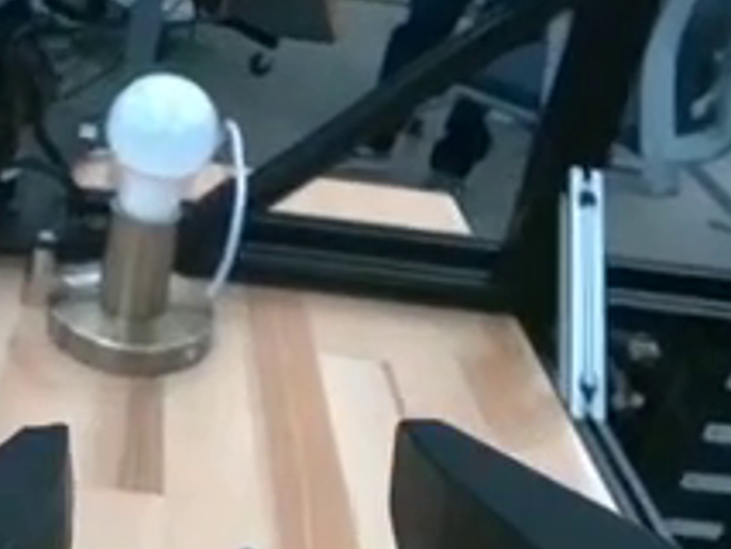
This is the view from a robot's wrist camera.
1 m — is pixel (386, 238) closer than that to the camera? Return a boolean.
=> true
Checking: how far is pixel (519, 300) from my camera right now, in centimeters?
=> roughly 74.5 cm
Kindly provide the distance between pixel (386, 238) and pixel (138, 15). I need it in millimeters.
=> roughly 1257 mm
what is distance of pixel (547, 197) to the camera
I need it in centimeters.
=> roughly 72.1 cm
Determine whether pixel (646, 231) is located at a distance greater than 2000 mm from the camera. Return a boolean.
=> true
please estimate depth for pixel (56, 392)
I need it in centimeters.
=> roughly 56.4 cm
